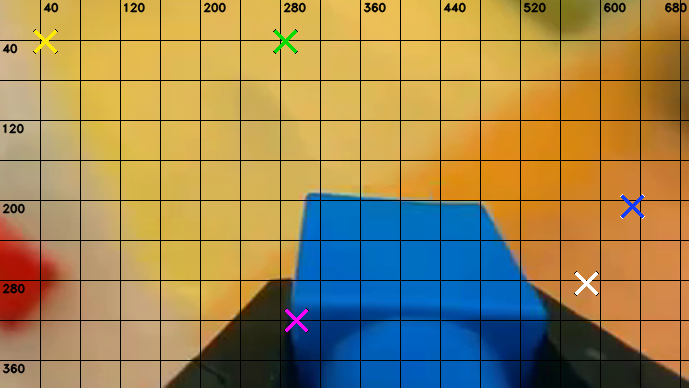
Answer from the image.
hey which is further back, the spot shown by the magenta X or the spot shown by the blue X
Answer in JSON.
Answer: {"estimate": "spot shown by the blue X"}
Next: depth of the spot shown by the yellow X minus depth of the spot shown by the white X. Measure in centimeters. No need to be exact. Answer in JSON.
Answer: {"estimate_cm": 11}
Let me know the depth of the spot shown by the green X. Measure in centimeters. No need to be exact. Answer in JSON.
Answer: {"estimate_cm": 29}
